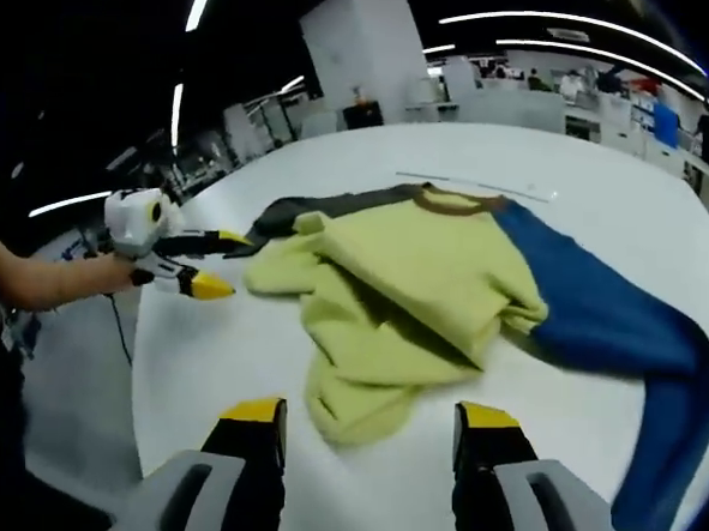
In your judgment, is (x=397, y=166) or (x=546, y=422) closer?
(x=546, y=422)

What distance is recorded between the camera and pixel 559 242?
0.654 feet

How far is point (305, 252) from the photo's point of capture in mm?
299

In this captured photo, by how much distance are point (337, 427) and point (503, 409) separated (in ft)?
0.328

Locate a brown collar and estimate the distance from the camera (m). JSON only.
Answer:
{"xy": [454, 200], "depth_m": 0.312}

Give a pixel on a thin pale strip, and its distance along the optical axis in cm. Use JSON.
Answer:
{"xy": [478, 186], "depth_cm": 34.5}

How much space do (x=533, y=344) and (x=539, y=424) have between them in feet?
0.190

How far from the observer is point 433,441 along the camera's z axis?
0.111 meters

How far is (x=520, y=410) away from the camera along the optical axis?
107 millimetres

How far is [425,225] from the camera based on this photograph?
280mm

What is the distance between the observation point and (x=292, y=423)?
0.466 ft

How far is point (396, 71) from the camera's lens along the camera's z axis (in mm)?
2212

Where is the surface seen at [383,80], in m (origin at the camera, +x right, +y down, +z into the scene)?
(0.280, -1.995, 2.196)

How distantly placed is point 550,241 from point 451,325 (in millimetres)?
176

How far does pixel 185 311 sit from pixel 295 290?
0.632 feet

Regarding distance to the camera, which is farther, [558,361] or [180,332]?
[180,332]

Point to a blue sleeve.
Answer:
(604, 319)

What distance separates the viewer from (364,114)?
93.27 inches

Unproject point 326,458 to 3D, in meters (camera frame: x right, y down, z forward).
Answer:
(-0.018, 0.113, 0.118)

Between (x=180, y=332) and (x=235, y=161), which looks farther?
(x=235, y=161)
